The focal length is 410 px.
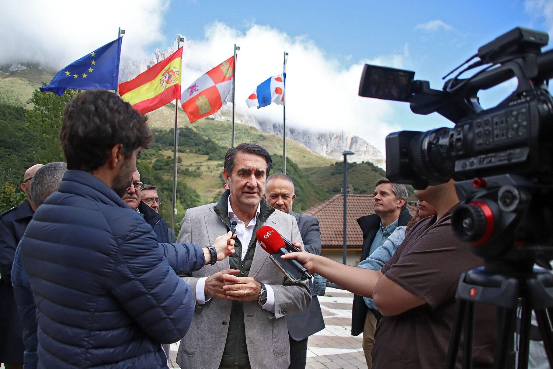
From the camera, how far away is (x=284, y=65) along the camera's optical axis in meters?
16.0

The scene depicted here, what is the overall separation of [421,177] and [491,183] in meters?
0.32

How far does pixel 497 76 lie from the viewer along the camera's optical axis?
1.15 meters

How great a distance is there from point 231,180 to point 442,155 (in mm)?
1702

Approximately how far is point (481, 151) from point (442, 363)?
3.20 ft

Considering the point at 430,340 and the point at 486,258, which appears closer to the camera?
the point at 486,258

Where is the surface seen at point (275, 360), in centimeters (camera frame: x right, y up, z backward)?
(0, -102, -236)

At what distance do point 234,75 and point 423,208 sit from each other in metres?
12.5

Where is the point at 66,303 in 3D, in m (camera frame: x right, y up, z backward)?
(-0.70, -0.40, -1.36)

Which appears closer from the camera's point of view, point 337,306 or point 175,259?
point 175,259

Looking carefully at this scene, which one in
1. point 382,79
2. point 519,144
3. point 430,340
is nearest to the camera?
point 519,144

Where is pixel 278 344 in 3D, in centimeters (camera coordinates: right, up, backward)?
(1, -95, -241)

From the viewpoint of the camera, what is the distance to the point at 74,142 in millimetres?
1465

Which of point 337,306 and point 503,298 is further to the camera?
point 337,306

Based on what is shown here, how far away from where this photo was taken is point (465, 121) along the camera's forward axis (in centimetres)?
116

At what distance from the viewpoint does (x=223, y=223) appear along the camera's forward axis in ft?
8.45

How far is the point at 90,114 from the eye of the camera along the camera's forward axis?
57.2 inches

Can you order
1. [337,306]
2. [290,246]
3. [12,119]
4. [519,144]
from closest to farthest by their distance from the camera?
[519,144] → [290,246] → [337,306] → [12,119]

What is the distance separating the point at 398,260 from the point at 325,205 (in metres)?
31.2

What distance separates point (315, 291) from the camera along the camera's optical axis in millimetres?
3322

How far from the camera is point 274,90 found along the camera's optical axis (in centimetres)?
1517

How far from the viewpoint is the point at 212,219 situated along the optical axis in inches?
103

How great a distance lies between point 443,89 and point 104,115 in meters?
1.18
